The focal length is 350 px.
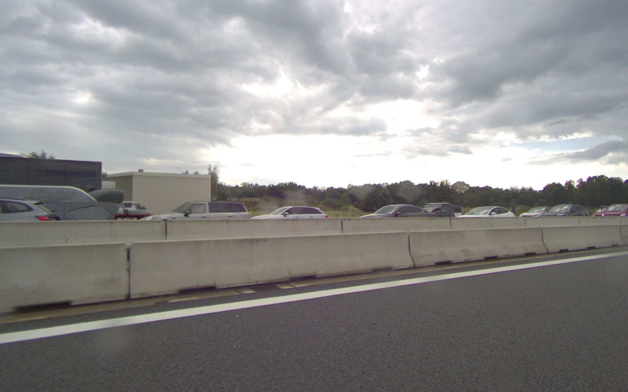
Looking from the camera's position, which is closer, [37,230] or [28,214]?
[37,230]

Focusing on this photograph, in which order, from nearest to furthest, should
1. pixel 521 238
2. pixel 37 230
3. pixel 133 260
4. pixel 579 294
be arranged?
1. pixel 133 260
2. pixel 579 294
3. pixel 37 230
4. pixel 521 238

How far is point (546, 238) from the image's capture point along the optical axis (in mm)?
11701

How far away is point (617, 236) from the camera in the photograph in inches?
570

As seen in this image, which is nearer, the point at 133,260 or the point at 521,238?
the point at 133,260

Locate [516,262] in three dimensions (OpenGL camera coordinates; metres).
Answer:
(5.03, -1.59, -8.76)

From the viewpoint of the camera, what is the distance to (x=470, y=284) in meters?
6.34

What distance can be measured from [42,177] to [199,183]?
9.13m

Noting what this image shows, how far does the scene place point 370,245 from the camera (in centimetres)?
785

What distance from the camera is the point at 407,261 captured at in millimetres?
8212

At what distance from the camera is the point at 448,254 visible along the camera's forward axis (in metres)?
9.02

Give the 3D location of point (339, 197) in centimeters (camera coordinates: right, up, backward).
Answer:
(527, -29, -7287)

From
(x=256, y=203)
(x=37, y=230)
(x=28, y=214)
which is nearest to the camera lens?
(x=37, y=230)

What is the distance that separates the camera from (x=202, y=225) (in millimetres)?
10263

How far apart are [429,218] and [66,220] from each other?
1304 centimetres

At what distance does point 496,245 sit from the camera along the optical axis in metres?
10.2

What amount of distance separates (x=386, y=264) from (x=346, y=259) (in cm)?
107

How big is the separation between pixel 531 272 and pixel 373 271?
3263 millimetres

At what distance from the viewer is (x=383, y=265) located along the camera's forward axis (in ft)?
26.1

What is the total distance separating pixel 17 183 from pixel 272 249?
15.3m

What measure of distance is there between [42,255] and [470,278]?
23.7 ft

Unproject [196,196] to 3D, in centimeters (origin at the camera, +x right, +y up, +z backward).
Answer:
(-792, -1, -2345)

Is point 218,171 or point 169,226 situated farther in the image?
point 218,171
